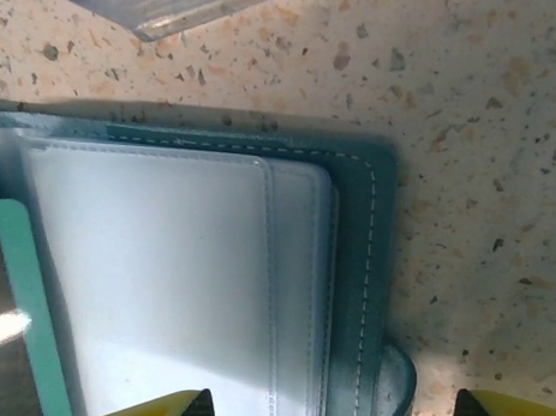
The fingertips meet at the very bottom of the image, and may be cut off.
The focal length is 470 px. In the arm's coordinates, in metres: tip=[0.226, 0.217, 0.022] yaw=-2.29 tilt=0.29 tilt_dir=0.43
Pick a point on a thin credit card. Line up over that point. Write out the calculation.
Thin credit card: at (4, 390)
Spot straight below the gripper: (343, 390)
Gap right in the picture ≈ -0.077 m
Gap up in the picture ≈ -0.003 m
Picture right, in the arm's axes = (cos(yaw), sin(yaw)) = (cos(-2.29), sin(-2.29)) = (-0.659, -0.752)
Picture up, in the arm's axes = (-sin(yaw), cos(yaw)) = (0.752, -0.659)
Move = gap right × picture right + gap up × picture up = -0.077 × (-0.659, -0.752) + (-0.003) × (0.752, -0.659) = (0.048, 0.060) m
Target = tip + move = (0.226, 0.217) + (0.048, 0.060) = (0.274, 0.277) m
Length of the move = √(0.048² + 0.060²) = 0.077 m
Lined up to begin with (within 0.02 m)? 0.077 ≥ 0.02, so no
